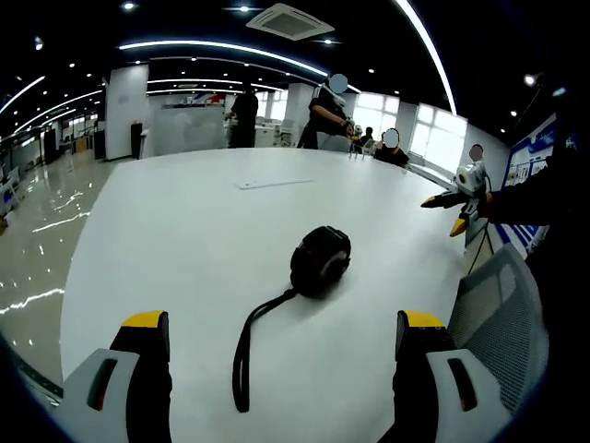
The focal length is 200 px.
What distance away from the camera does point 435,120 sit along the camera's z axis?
3.53m

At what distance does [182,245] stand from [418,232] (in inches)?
23.28

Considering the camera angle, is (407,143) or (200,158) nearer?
(200,158)

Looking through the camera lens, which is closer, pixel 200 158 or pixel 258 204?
pixel 258 204

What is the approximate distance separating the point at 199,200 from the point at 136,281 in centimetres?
27.1

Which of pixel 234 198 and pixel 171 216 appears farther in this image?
pixel 234 198

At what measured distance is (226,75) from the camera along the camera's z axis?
168.99 inches

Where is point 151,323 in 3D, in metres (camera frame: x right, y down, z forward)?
(-0.070, 0.050, 0.071)

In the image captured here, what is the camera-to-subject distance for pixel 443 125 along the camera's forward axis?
3.39 metres

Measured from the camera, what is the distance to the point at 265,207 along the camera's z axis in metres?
0.46

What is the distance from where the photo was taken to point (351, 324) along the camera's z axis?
22.1 centimetres

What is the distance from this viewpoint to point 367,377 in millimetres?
155

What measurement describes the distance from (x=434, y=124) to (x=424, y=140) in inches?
23.44

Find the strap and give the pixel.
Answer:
(247,351)

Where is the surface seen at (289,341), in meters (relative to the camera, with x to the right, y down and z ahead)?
(-0.001, 0.132, 0.192)

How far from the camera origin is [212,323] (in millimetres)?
193

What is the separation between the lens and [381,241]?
0.41 meters

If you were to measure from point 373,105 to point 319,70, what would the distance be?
212.6cm

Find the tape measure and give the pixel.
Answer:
(321, 261)
